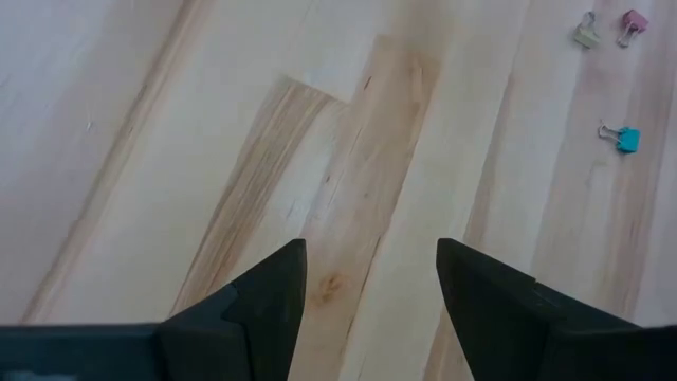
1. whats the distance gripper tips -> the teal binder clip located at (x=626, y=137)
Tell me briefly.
Something like 218 millimetres.
